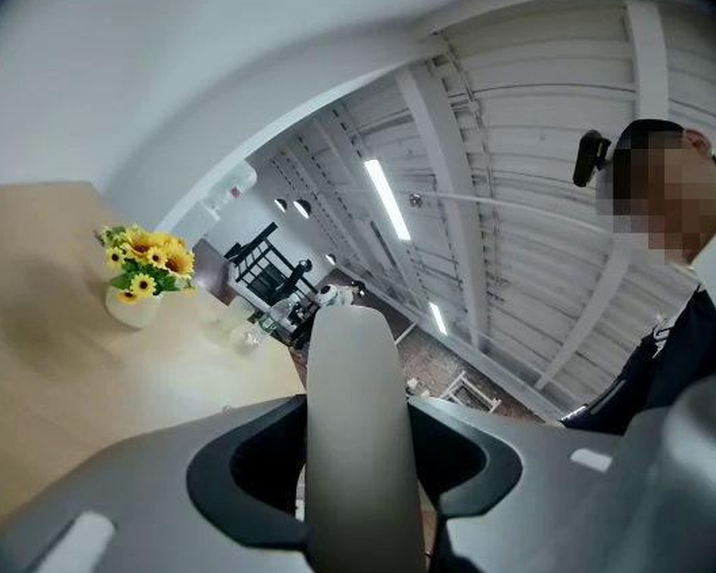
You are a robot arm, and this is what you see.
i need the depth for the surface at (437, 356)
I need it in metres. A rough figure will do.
4.7
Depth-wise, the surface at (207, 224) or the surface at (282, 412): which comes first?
surface at (282, 412)
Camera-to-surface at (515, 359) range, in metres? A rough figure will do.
3.5
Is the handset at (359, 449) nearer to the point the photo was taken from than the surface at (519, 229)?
Yes.
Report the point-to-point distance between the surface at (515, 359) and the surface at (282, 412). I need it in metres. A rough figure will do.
4.9
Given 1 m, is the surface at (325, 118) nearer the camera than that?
No.
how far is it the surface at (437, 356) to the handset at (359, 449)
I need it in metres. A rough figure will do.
5.3
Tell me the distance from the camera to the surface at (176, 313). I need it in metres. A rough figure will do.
0.4
